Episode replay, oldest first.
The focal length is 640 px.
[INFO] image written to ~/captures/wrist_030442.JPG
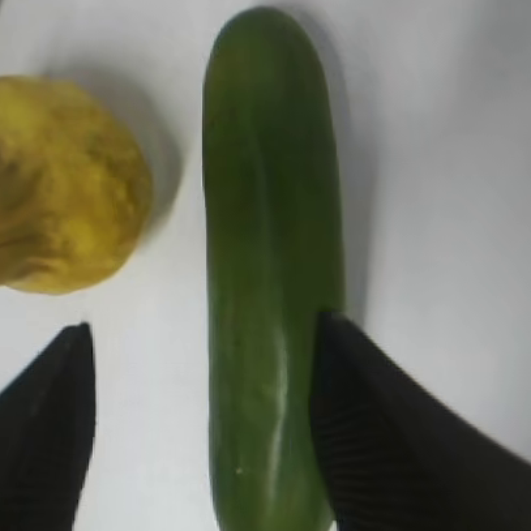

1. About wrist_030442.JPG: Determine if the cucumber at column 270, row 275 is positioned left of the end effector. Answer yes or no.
no
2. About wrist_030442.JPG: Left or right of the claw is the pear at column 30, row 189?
left
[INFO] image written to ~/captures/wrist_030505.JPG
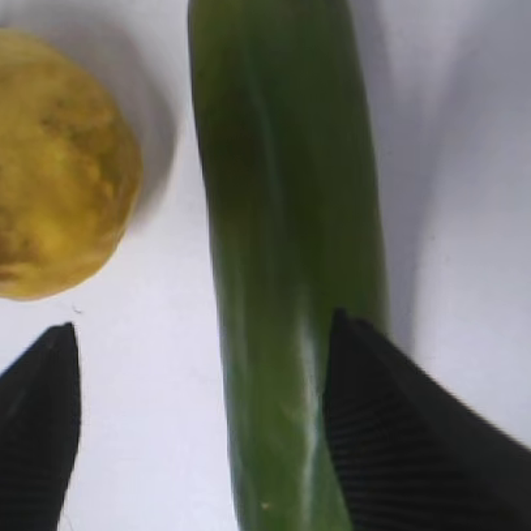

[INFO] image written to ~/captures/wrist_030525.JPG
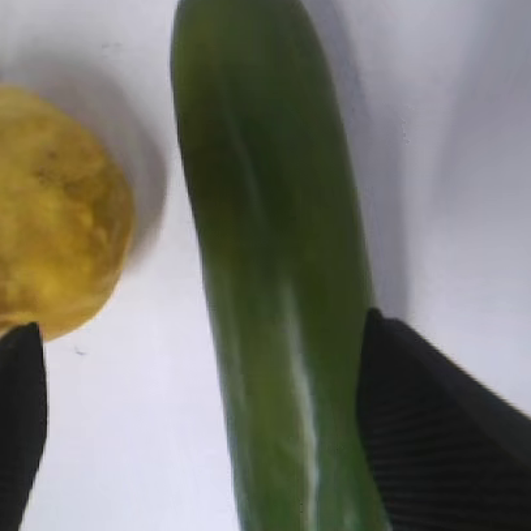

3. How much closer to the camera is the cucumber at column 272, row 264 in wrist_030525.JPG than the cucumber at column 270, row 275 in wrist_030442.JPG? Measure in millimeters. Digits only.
37
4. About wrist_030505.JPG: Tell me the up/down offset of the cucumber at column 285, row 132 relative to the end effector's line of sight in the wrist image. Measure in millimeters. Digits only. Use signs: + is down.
-34
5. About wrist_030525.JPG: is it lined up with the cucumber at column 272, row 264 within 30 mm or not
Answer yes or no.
yes
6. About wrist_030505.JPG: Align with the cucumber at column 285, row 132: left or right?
right
